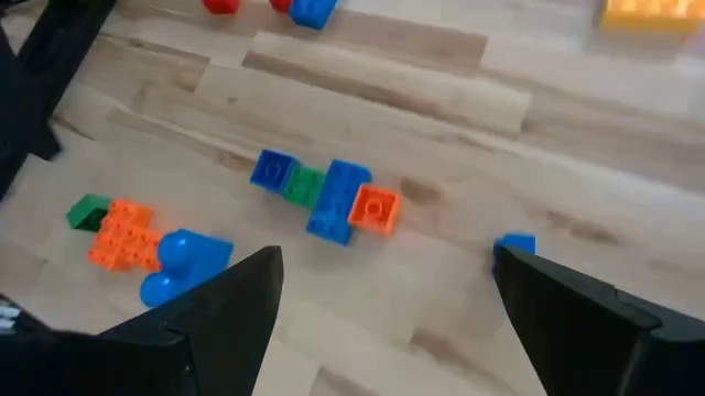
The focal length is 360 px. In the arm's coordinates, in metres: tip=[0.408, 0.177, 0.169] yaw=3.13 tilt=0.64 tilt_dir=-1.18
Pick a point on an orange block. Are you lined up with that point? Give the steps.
Orange block: pixel (372, 216)
Spot straight below the gripper: (438, 272)
Error right in the picture ≈ -0.045 m
Error up in the picture ≈ 0.042 m
Picture right, in the arm's axes = (cos(yaw), sin(yaw)) = (cos(3.13), sin(3.13)) = (-1.000, 0.012)
Picture up, in the arm's axes = (-sin(yaw), cos(yaw)) = (-0.012, -1.000)
Move = error right * picture right + error up * picture up = -0.045 * (-1.000, 0.012) + 0.042 * (-0.012, -1.000) = (0.044, -0.043) m
Goal = tip + move = (0.408, 0.177) + (0.044, -0.043) = (0.452, 0.134) m
Length of the move = sqrt(0.044^2 + (-0.043)^2) = 0.062 m
Lined up (within 0.02 m)? 0.062 >= 0.02, so no
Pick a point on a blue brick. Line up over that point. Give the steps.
Blue brick: pixel (275, 165)
Spot straight below the gripper: (438, 272)
Error right in the picture ≈ -0.131 m
Error up in the picture ≈ 0.091 m
Picture right, in the arm's axes = (cos(yaw), sin(yaw)) = (cos(3.13), sin(3.13)) = (-1.000, 0.012)
Picture up, in the arm's axes = (-sin(yaw), cos(yaw)) = (-0.012, -1.000)
Move = error right * picture right + error up * picture up = -0.131 * (-1.000, 0.012) + 0.091 * (-0.012, -1.000) = (0.130, -0.093) m
Goal = tip + move = (0.408, 0.177) + (0.130, -0.093) = (0.538, 0.084) m
Length of the move = sqrt(0.130^2 + (-0.093)^2) = 0.160 m
Lined up already (within 0.02 m)? 0.160 >= 0.02, so no
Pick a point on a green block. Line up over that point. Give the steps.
Green block: pixel (86, 213)
Spot straight below the gripper: (438, 272)
Error right in the picture ≈ -0.321 m
Error up in the picture ≈ 0.054 m
Picture right, in the arm's axes = (cos(yaw), sin(yaw)) = (cos(3.13), sin(3.13)) = (-1.000, 0.012)
Picture up, in the arm's axes = (-sin(yaw), cos(yaw)) = (-0.012, -1.000)
Move = error right * picture right + error up * picture up = -0.321 * (-1.000, 0.012) + 0.054 * (-0.012, -1.000) = (0.320, -0.058) m
Goal = tip + move = (0.408, 0.177) + (0.320, -0.058) = (0.728, 0.119) m
Length of the move = sqrt(0.320^2 + (-0.058)^2) = 0.325 m
Lined up already (within 0.02 m)? 0.325 >= 0.02, so no
